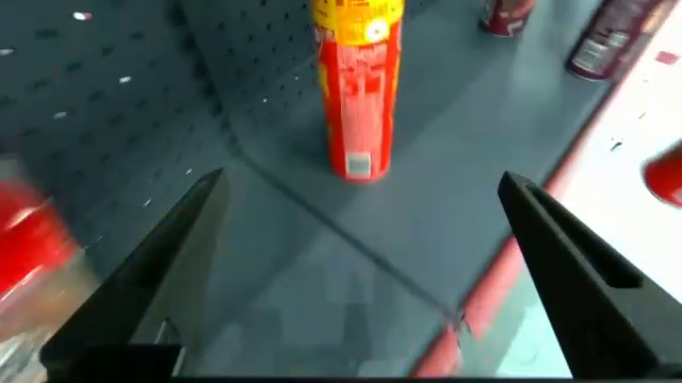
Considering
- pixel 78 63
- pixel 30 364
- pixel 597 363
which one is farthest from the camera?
pixel 78 63

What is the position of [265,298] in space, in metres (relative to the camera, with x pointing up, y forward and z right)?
(-0.087, 0.312, -0.065)

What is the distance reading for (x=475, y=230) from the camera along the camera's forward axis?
1.101 ft

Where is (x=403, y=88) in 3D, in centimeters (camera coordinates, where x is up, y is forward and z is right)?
(14.6, 46.3, 8.4)

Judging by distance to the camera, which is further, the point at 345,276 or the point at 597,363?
the point at 345,276

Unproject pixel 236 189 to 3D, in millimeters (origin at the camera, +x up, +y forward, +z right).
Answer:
(11, 384, -113)

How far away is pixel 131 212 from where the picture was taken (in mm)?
353

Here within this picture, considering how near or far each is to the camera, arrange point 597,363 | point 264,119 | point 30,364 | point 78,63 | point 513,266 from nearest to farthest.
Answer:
1. point 597,363
2. point 30,364
3. point 78,63
4. point 513,266
5. point 264,119

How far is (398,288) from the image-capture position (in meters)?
0.310

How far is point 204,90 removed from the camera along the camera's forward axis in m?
0.347

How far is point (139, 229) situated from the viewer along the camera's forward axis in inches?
14.46

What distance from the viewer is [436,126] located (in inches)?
16.52

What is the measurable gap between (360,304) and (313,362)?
0.195 ft

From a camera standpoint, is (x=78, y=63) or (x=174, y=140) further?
(x=174, y=140)

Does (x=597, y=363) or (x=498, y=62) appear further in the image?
(x=498, y=62)

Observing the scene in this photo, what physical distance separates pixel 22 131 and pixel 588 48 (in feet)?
1.914

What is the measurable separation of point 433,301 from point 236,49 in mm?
301

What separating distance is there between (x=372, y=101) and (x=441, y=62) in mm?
257

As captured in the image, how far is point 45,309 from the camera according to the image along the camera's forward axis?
19.4 centimetres

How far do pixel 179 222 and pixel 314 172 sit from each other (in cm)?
29.4

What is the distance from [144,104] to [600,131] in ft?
1.580

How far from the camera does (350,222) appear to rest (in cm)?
35.0

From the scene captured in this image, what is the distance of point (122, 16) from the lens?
0.261m
